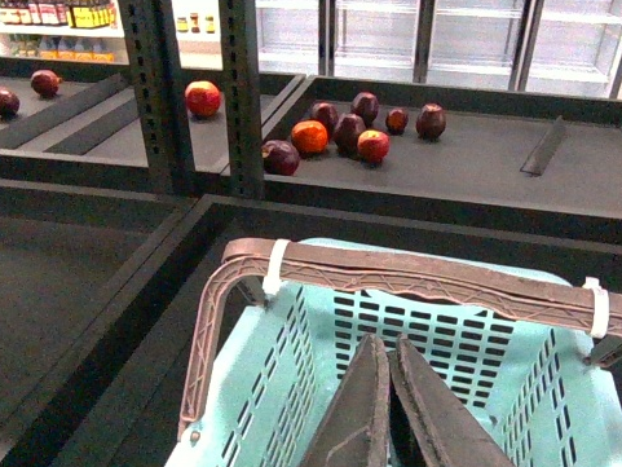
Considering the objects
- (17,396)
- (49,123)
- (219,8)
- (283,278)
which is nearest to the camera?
(283,278)

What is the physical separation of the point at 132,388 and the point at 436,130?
982 millimetres

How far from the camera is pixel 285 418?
49.4 cm

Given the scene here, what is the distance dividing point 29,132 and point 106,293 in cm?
89.5

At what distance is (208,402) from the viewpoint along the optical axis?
349 mm

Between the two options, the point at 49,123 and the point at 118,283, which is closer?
the point at 118,283

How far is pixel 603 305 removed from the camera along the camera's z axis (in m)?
0.279

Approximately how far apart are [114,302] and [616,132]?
52.94 inches

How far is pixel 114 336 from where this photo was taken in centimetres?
61.4

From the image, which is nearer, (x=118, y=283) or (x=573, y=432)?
(x=573, y=432)

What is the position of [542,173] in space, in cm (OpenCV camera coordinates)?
(52.6, -13.5, 114.5)

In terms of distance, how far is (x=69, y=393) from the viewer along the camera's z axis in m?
0.539

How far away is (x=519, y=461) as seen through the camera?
469mm

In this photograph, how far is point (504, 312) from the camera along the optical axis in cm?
29.3

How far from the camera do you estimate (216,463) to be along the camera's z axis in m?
0.359

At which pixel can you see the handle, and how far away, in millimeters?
(429, 276), 302 millimeters

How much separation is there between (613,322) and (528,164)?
3.186 ft

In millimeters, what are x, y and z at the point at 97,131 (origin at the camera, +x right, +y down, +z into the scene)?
(-541, -259, 1339)
